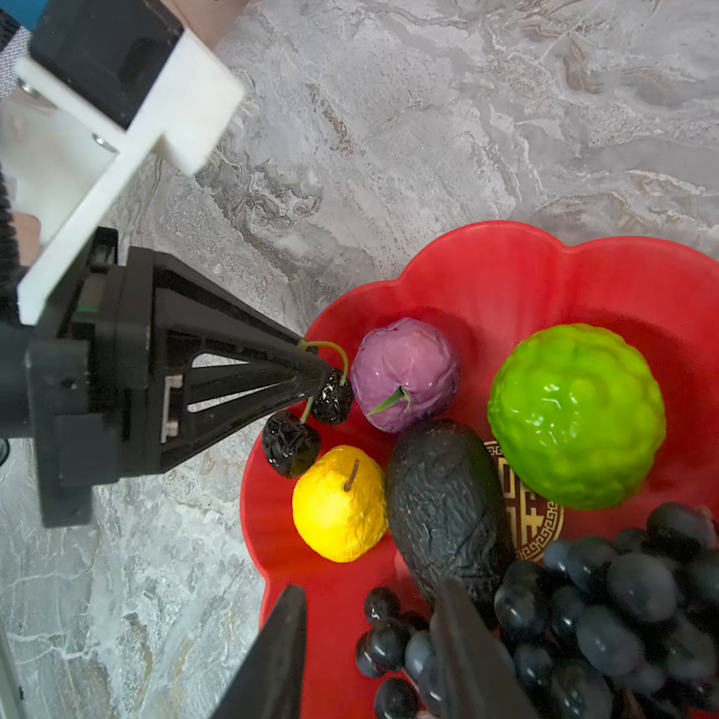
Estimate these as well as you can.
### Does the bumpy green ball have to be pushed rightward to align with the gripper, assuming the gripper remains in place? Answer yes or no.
No

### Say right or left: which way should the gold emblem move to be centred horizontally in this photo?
left

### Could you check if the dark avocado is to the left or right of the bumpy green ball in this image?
left

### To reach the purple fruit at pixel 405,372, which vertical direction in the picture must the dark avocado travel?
up

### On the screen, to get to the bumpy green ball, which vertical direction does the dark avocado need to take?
up

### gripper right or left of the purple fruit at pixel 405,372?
left

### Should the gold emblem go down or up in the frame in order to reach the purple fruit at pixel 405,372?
up

